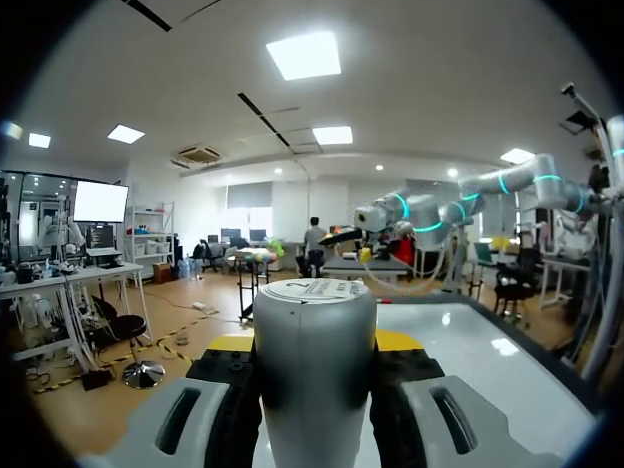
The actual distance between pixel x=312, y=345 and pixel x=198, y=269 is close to 5.6 m.
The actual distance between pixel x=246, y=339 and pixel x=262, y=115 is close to 3.0 m.
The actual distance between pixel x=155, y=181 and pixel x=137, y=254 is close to 1.8 m.
